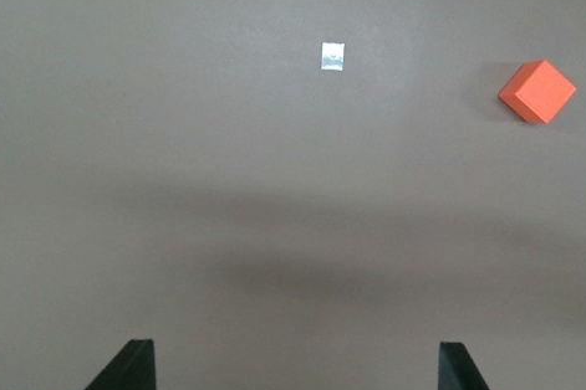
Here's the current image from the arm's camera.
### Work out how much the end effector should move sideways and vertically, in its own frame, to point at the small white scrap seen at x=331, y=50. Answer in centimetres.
1.3 centimetres right and 16.4 centimetres up

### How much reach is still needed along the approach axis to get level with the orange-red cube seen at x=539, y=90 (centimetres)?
35.6 centimetres

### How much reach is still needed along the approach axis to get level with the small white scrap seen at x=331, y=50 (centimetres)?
39.3 centimetres

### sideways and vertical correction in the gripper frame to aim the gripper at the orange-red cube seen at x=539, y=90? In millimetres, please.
232 millimetres right and 117 millimetres up

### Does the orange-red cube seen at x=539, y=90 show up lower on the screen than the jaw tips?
no

